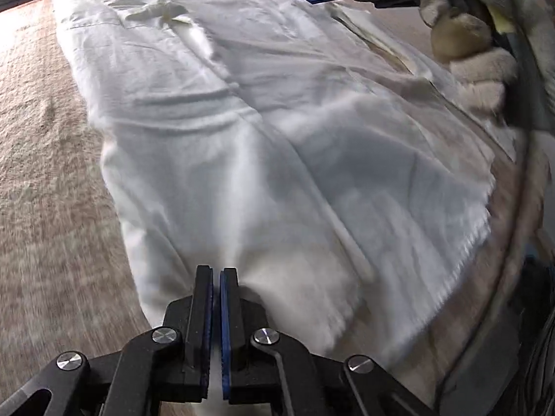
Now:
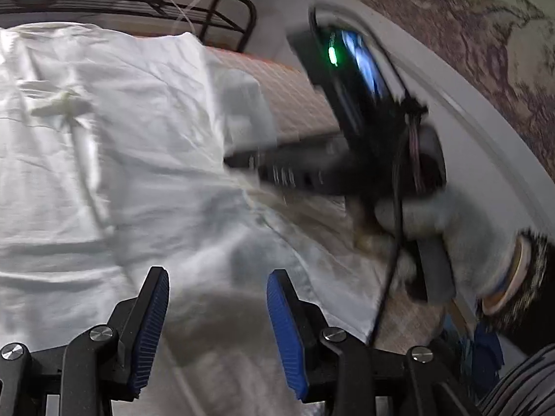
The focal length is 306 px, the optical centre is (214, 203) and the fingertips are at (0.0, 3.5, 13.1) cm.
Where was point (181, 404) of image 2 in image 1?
[335, 244]
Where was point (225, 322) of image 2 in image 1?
[365, 157]
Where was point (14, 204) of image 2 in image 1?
[130, 71]
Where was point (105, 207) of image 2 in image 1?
[224, 68]
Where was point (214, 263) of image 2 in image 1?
[341, 109]
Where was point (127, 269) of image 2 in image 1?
[259, 112]
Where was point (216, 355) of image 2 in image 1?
[362, 195]
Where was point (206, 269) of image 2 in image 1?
[335, 113]
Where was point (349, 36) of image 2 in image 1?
out of view
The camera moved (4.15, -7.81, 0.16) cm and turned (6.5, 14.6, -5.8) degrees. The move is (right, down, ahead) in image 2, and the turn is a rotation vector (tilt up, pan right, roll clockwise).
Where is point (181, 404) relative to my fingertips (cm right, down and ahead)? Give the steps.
Match in image 1: (335, 244)
Lens distortion: too large to triangulate
Estimated depth ≈ 15.0 cm
Right of the camera ≈ -1.9 cm
Down from the camera ≈ 11.8 cm
From the fingertips = (right, down, depth) - fingertips = (-1.9, 11.8, 15.0) - (0.0, 3.5, 13.1) = (-1.9, 8.3, 1.9) cm
Between the fingers? no
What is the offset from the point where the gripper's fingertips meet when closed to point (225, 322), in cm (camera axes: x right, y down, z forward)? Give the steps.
Match in image 1: (365, 157)
Lens distortion: significant, but it mostly cancels in the depth
With the camera's turn undone = (365, 157) rotated by (-6.5, -14.6, 5.8) degrees = (278, 205)
Shift in y = 205 - 322 = -117 px
Pixels from centre = 205 - 203 = 2 px
Depth = (focal length * move down - pixels from centre * move ahead) / shift = (306 * (-7.81) - 2 * 0.16) / (-117) = (-2389.86 - 0.32) / (-117) = -2390.18 / (-117) = 20.4 cm
Right of the camera ≈ 0.7 cm
Down from the camera ≈ 8.3 cm
From the fingertips = (right, down, depth) - fingertips = (0.7, 8.3, 20.4) - (0.0, 3.5, 13.1) = (0.7, 4.8, 7.3) cm
Between the fingers? no
